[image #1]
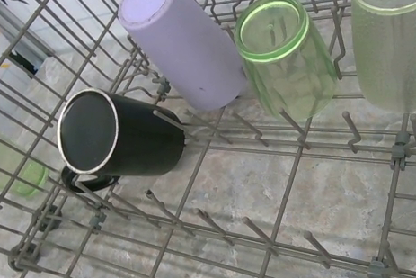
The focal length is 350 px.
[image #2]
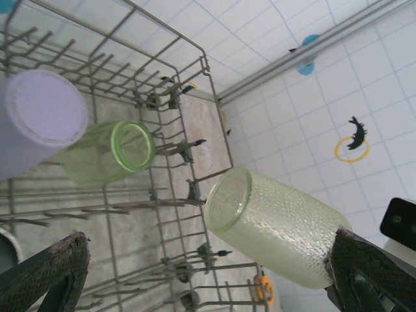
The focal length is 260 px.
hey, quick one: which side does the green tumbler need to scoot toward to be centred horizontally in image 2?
right

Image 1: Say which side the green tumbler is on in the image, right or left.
right

